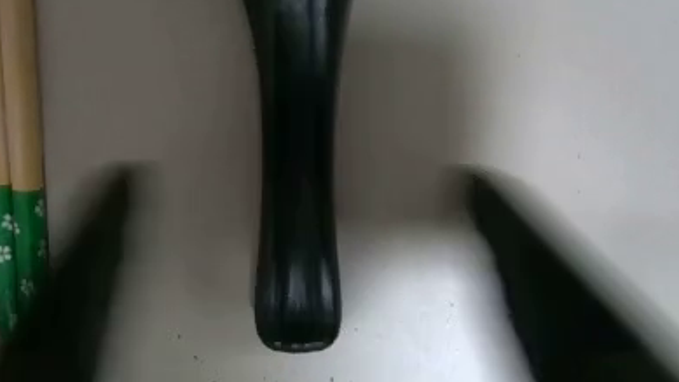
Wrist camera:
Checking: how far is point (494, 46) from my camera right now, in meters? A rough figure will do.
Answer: 0.13
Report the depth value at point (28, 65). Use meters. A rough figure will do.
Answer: 0.12
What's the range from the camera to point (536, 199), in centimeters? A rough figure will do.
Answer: 14
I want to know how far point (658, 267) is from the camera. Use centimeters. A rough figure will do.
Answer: 14
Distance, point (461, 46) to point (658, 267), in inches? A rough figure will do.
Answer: 3
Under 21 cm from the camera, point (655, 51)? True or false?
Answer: True
